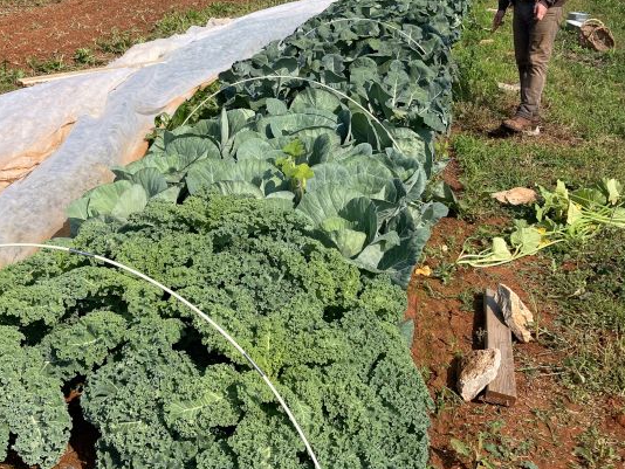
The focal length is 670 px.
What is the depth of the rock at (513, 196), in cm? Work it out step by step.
Endpoints: (491, 197), (536, 193)
Actual size: about 31.3 cm
Size in pixels = sqrt((536 - 491)^2 + (197 - 193)^2) = 45 px
Depth = focal length * actual size / size in pixels = 670 * 31.3 / 45 = 466.0 cm
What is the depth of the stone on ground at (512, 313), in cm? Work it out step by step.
Endpoints: (496, 290), (532, 338)
Actual size: about 30.2 cm
Size in pixels = sqrt((532 - 496)^2 + (338 - 290)^2) = 60 px
Depth = focal length * actual size / size in pixels = 670 * 30.2 / 60 = 337.2 cm
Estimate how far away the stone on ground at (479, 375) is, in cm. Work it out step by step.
Endpoints: (457, 391), (500, 351)
Actual size: about 25.8 cm
Size in pixels = sqrt((500 - 457)^2 + (391 - 351)^2) = 59 px
Depth = focal length * actual size / size in pixels = 670 * 25.8 / 59 = 293.0 cm
